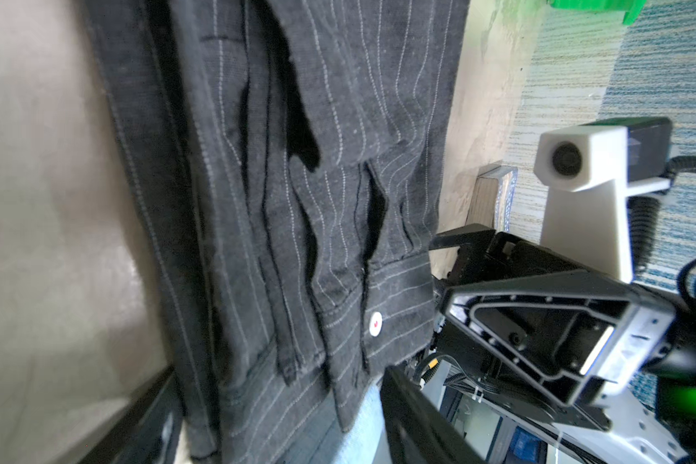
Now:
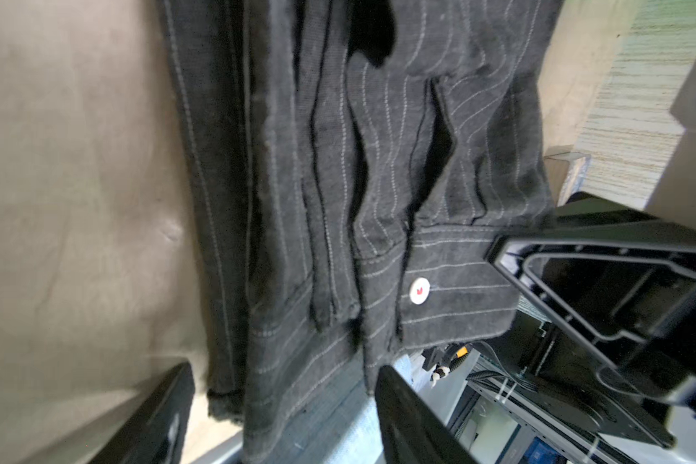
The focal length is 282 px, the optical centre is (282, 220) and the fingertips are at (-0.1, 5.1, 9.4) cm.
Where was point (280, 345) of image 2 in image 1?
[249, 408]
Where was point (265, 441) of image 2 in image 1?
out of view
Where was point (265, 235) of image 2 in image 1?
[223, 331]
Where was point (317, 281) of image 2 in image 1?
[280, 342]
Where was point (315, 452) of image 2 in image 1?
out of view
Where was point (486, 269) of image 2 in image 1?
[416, 293]
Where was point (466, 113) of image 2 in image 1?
[394, 168]
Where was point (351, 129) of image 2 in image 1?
[297, 209]
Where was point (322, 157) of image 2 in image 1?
[275, 236]
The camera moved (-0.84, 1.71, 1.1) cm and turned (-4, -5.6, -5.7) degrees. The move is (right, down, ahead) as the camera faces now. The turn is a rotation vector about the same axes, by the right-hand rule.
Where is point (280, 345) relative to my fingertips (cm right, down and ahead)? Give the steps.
Match in image 1: (249, 408)
Lens distortion: small, but non-square pixels can throw off triangulation
Depth by eye ~ 8.8 cm
Right of the camera ~ -0.1 cm
Down from the camera ~ 3.7 cm
Offset = (right, down, depth) - fingertips = (-0.1, 3.7, 8.8) - (-0.1, 5.1, 9.4) = (0.0, -1.4, -0.6) cm
Would closing now pinch that exact spot? maybe
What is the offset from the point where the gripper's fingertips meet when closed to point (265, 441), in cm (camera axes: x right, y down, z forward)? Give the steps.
Match in image 1: out of view, so can't triangulate
Depth by eye ~ 9.3 cm
Right of the camera ~ -0.6 cm
Down from the camera ~ 6.9 cm
Offset = (right, down, depth) - fingertips = (-0.6, 6.9, 9.3) - (-0.1, 5.1, 9.4) = (-0.5, 1.8, -0.1) cm
Would closing now pinch that exact spot? maybe
